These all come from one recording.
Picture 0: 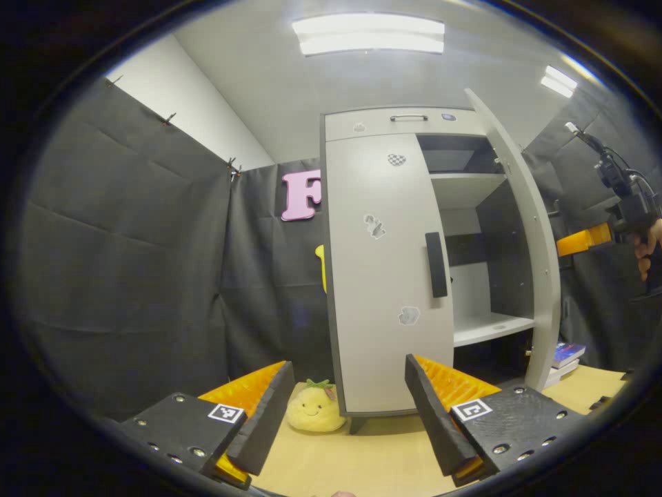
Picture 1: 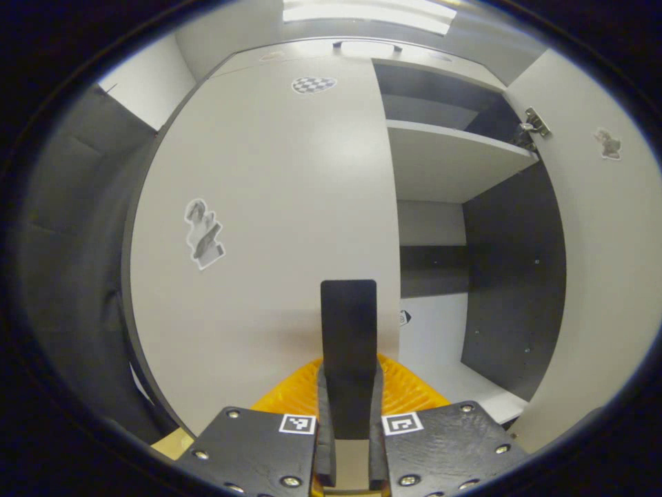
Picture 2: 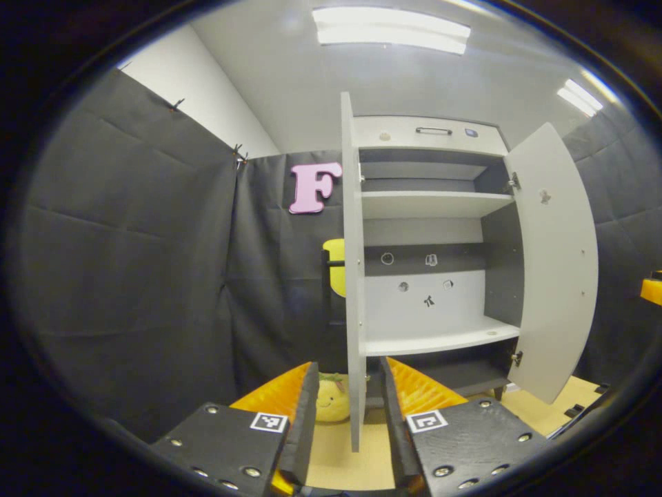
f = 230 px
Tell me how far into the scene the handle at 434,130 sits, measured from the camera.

20.4 inches

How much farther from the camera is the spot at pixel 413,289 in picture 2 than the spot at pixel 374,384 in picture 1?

27.1 inches

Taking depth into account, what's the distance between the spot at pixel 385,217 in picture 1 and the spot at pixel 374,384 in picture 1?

4.6 inches

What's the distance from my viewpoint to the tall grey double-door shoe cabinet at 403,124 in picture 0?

20.9 inches

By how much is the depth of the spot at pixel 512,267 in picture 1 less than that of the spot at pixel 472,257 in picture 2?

18.0 inches

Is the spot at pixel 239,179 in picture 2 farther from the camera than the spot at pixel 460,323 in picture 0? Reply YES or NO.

YES

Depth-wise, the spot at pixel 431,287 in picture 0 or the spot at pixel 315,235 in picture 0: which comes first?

The spot at pixel 431,287 in picture 0

